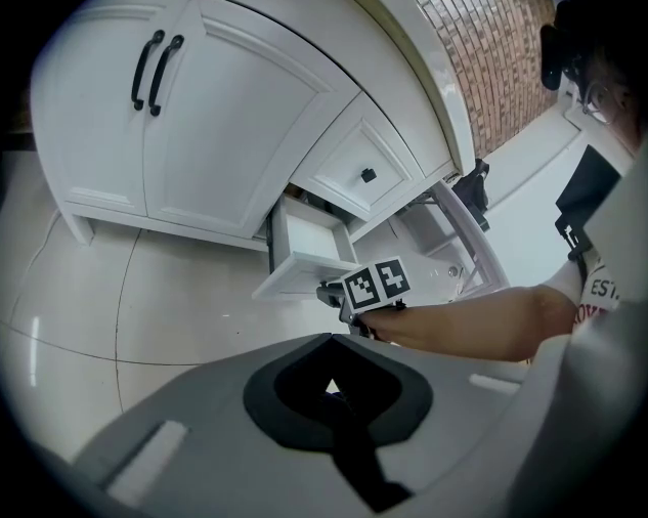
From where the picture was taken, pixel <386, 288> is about 7.9 inches away.
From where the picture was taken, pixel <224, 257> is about 19.8 inches away.
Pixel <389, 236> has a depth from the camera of 33.1 inches.
